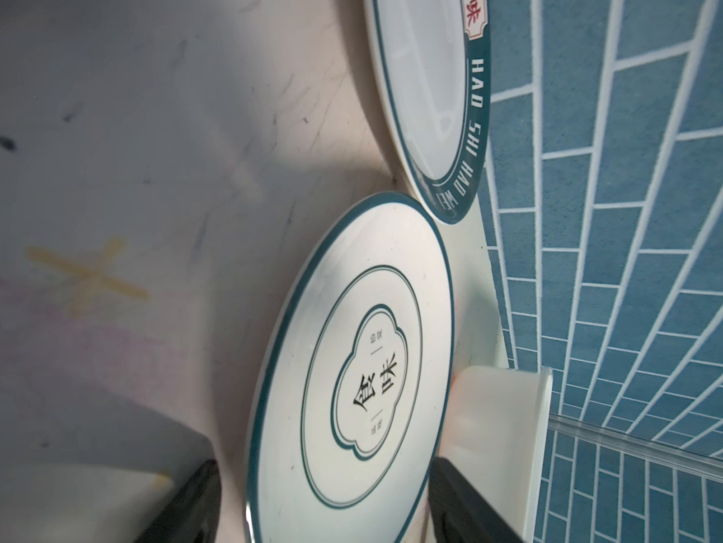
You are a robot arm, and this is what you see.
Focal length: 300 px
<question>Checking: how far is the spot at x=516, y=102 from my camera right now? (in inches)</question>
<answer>11.1 in</answer>
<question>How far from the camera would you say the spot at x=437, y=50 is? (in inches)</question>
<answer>8.0 in</answer>
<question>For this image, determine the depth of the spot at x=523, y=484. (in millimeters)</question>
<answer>234 mm</answer>
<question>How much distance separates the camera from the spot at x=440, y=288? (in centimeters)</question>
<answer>20.8 cm</answer>
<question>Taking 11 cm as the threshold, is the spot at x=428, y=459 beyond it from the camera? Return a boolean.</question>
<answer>true</answer>
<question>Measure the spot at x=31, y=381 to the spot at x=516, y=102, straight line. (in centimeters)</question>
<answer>33.5 cm</answer>
